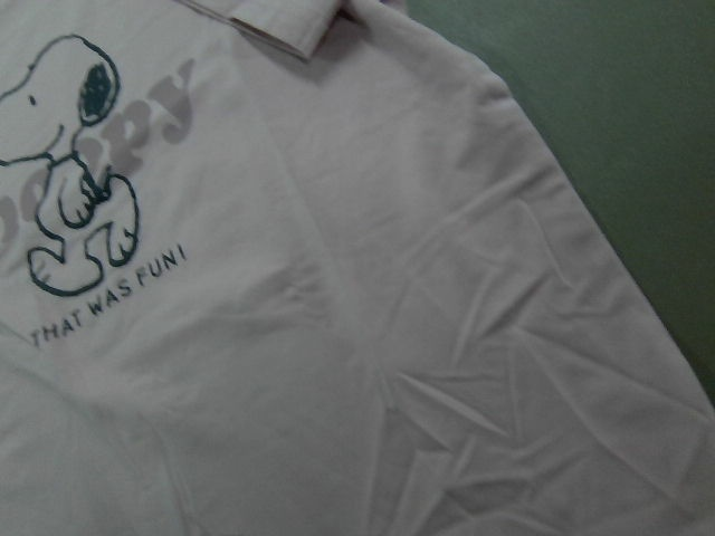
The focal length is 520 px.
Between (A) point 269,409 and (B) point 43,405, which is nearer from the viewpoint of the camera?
(A) point 269,409

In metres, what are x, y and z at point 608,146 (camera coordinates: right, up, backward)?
(0.107, 0.051, -0.222)

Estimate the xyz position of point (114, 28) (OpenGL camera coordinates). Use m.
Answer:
(-0.153, 0.149, -0.322)

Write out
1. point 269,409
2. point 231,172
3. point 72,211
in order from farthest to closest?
point 72,211 → point 231,172 → point 269,409

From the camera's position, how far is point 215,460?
10.14 inches

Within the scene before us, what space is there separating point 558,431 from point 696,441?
0.163ft

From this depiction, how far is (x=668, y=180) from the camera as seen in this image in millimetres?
212

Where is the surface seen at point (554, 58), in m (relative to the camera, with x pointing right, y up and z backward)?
(0.089, 0.094, -0.233)

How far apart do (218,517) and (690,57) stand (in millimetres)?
299

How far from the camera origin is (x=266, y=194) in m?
0.270

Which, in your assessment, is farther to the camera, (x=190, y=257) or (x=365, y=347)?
(x=190, y=257)

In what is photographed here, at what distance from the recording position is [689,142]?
8.32 inches

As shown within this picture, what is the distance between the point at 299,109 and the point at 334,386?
0.469 ft

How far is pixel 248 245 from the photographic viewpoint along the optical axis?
269mm

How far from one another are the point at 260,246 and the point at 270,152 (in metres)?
0.050

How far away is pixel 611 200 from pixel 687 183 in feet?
0.095

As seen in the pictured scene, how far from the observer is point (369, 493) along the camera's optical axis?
0.232 m

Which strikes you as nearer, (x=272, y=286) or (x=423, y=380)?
(x=423, y=380)

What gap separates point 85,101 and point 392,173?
0.684 ft

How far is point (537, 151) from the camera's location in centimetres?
22.9

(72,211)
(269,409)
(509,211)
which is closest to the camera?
(509,211)

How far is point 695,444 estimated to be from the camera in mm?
197

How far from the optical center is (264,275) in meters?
0.263
